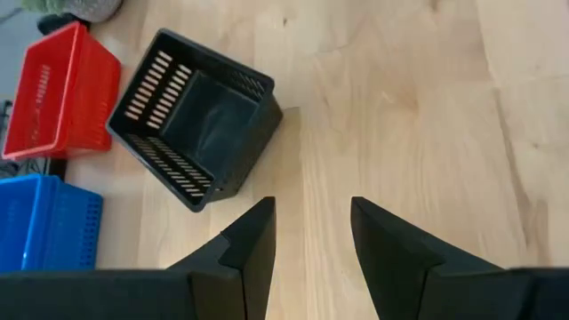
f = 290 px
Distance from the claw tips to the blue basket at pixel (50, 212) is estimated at 29.9 centimetres.
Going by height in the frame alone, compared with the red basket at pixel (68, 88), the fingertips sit lower.
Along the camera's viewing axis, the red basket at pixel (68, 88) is 30.6 centimetres out.
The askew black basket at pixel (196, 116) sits 22.6 centimetres from the gripper's fingertips.
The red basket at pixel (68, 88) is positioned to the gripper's left.
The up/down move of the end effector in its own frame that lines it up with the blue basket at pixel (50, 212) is 8.6 centimetres down.
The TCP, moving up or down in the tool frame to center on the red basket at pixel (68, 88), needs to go 2.6 centimetres up.
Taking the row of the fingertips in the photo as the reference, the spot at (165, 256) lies below it.
